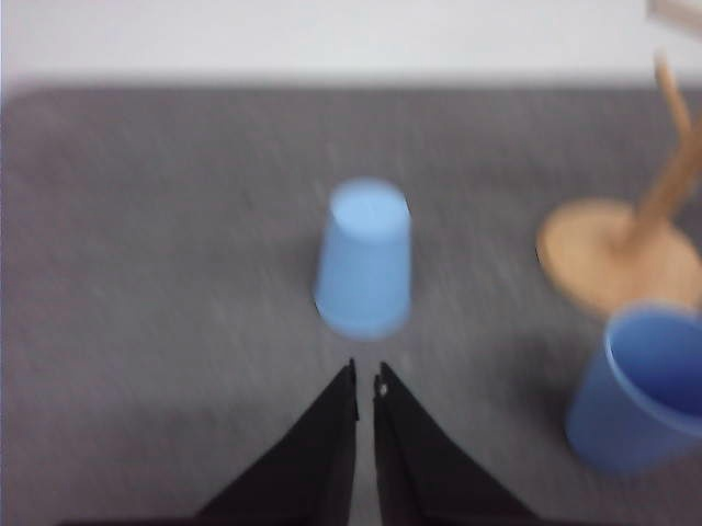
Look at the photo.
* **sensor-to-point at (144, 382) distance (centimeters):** 39
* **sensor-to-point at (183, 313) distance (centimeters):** 43
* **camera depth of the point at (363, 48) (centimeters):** 70
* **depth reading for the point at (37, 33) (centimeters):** 64
